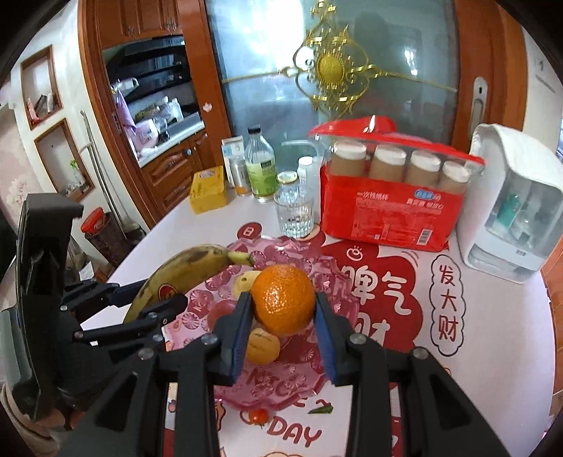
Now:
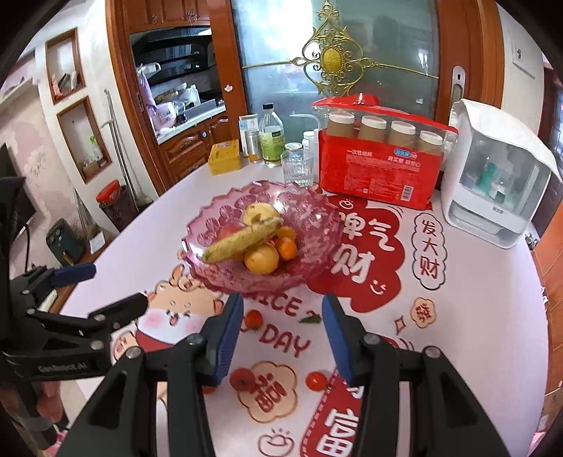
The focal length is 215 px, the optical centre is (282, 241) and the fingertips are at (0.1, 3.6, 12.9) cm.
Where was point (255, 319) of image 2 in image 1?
[261, 417]
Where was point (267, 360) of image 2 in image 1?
[277, 451]
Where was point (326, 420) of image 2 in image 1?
out of view
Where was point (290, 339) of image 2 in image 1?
[300, 430]
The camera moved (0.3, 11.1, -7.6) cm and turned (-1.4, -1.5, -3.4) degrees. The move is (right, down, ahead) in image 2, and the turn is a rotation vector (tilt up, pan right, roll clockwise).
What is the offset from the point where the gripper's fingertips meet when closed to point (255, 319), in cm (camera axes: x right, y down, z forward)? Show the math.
In image 1: (261, 417)
Lens distortion: too large to triangulate
Estimated depth ≈ 29.4 cm
Right of the camera ≈ -3.9 cm
Down from the camera ≈ 11.1 cm
From the fingertips = (right, down, depth) - fingertips = (-3.9, 11.1, 29.4) - (0.1, 3.6, 12.9) = (-4.0, 7.5, 16.5) cm
Would the fingertips close on that exact spot? no
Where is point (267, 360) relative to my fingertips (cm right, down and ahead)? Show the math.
In image 1: (277, 451)
Lens distortion: too large to triangulate
Estimated depth ≈ 26.9 cm
Right of the camera ≈ -2.1 cm
Down from the camera ≈ 16.7 cm
From the fingertips = (right, down, depth) - fingertips = (-2.1, 16.7, 26.9) - (0.1, 3.6, 12.9) = (-2.2, 13.1, 14.0) cm
Would the fingertips close on that exact spot? no
